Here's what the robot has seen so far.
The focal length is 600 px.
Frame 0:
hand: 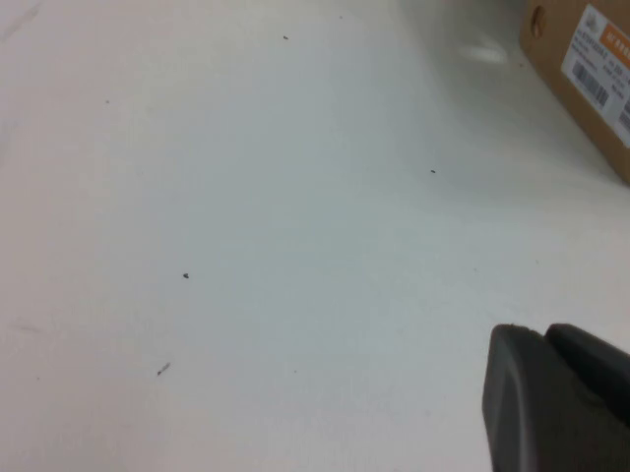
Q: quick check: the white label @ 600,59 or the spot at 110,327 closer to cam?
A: the spot at 110,327
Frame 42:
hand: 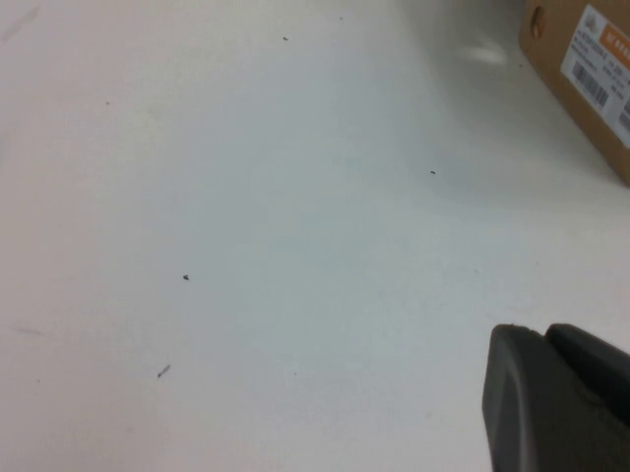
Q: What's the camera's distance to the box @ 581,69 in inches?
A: approximately 16.9in
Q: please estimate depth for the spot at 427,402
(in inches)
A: approximately 9.7in
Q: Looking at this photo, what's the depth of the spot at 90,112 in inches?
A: approximately 14.5in
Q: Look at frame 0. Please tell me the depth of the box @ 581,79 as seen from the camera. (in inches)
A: approximately 16.9in
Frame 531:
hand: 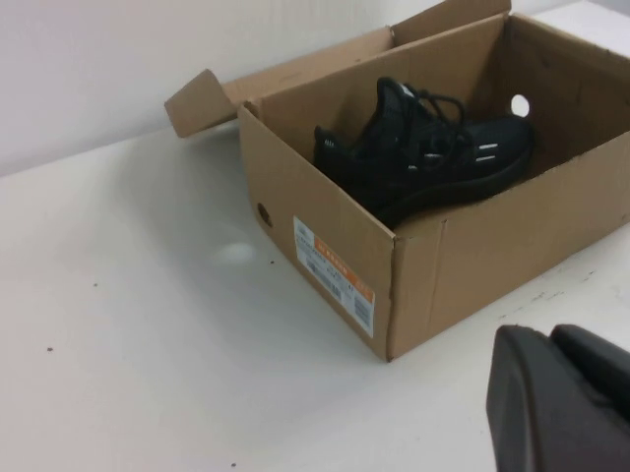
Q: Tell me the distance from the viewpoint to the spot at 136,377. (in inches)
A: approximately 17.9in
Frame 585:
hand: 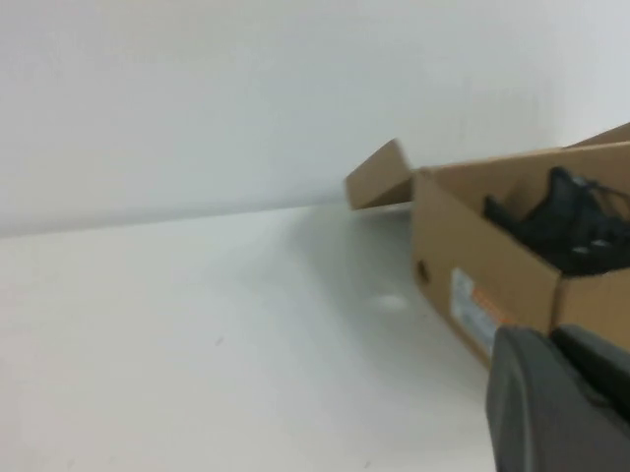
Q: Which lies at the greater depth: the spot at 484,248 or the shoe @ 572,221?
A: the shoe @ 572,221
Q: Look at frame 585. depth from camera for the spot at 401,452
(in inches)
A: approximately 16.4in
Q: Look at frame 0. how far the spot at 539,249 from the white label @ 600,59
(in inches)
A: approximately 6.6in
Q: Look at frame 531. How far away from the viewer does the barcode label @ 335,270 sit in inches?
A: approximately 17.5in
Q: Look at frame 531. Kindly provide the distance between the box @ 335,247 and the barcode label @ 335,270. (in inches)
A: approximately 1.0in
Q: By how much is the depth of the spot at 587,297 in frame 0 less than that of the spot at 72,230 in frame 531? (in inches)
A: 11.3in
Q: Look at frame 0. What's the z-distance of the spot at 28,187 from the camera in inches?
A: approximately 12.3in
